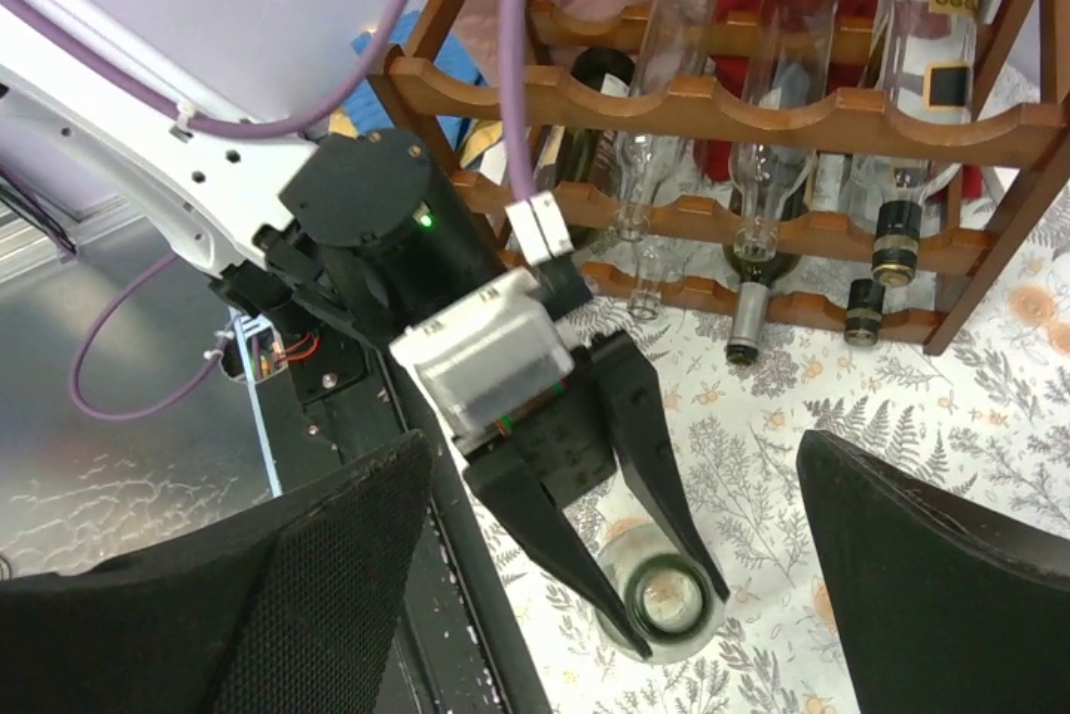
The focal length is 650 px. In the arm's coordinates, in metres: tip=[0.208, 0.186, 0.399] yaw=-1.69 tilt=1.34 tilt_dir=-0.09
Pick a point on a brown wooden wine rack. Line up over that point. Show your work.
Brown wooden wine rack: at (1038, 140)
Spot straight below the gripper: (688, 611)
Offset right in the image ≈ 0.211 m
Offset up in the image ≈ 0.213 m
Image right, in the arm's axes = (cos(yaw), sin(yaw)) = (cos(-1.69), sin(-1.69)) = (-0.119, -0.993)
Image up, in the arm's axes = (-sin(yaw), cos(yaw)) = (0.993, -0.119)
Move = offset right * image right + offset up * image up = 0.211 * (-0.119, -0.993) + 0.213 * (0.993, -0.119) = (0.186, -0.235) m
New position = tip + move = (0.208, 0.186) + (0.186, -0.235) = (0.394, -0.049) m
Length of the move = sqrt(0.186^2 + (-0.235)^2) = 0.300 m
Lined up before moving (within 0.02 m)? 0.300 >= 0.02, so no
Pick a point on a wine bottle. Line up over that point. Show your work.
Wine bottle: at (862, 323)
Spot straight below the gripper: (688, 611)
Offset right in the image ≈ 0.158 m
Offset up in the image ≈ 0.218 m
Image right, in the arm's axes = (cos(yaw), sin(yaw)) = (cos(-1.69), sin(-1.69)) = (-0.119, -0.993)
Image up, in the arm's axes = (-sin(yaw), cos(yaw)) = (0.993, -0.119)
Move = offset right * image right + offset up * image up = 0.158 * (-0.119, -0.993) + 0.218 * (0.993, -0.119) = (0.198, -0.183) m
New position = tip + move = (0.208, 0.186) + (0.198, -0.183) = (0.406, 0.003) m
Length of the move = sqrt(0.198^2 + (-0.183)^2) = 0.270 m
Lined up before moving (within 0.02 m)? 0.270 >= 0.02, so no
